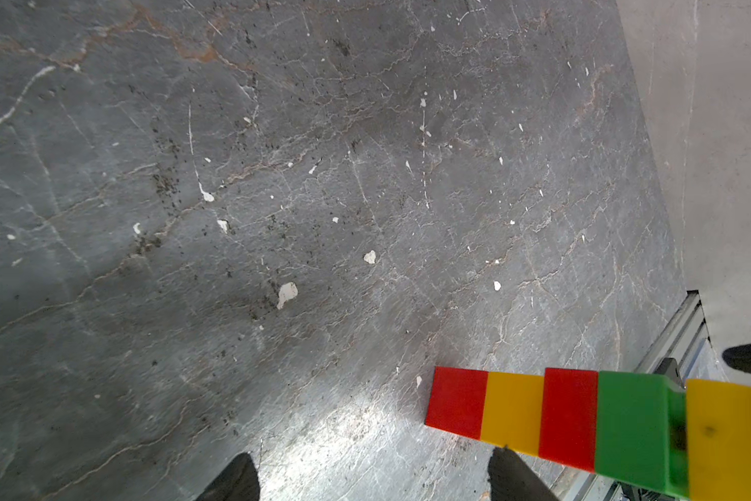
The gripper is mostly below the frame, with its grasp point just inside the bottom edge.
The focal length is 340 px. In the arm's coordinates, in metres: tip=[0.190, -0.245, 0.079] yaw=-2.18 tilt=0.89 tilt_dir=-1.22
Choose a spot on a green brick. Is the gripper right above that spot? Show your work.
Green brick: pixel (639, 454)
Going straight down, the gripper lands at: (287, 437)
Error right in the picture ≈ 0.075 m
Error up in the picture ≈ 0.002 m
Picture right, in the arm's axes = (cos(yaw), sin(yaw)) = (cos(-2.18), sin(-2.18)) = (-0.572, -0.820)
Picture up, in the arm's axes = (-sin(yaw), cos(yaw)) = (0.820, -0.572)
Move = error right · picture right + error up · picture up = 0.075 · (-0.572, -0.820) + 0.002 · (0.820, -0.572) = (-0.041, -0.063) m
Target = tip + move = (0.190, -0.245) + (-0.041, -0.063) = (0.149, -0.308) m
Length of the move = √((-0.041)² + (-0.063)²) = 0.075 m
Lined up (within 0.02 m)? 0.075 ≥ 0.02, so no
